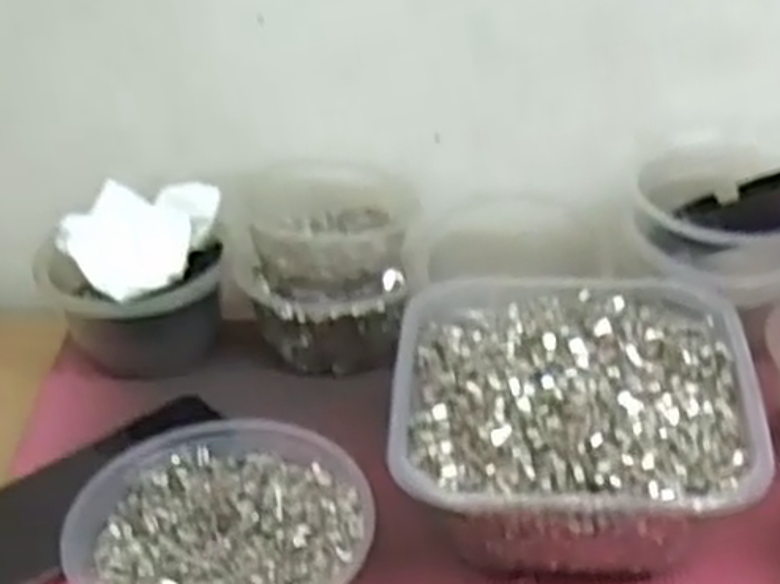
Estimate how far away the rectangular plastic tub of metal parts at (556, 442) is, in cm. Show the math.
Opposite edges: (387, 425), (770, 425)
Physical span: about 19.3 cm
Span in the image = 770 - 387 = 383 px
Focal length: about 1140 px
Depth = focal length * physical span / span in the image = 1140 * 19.3 / 383 = 57.4 cm
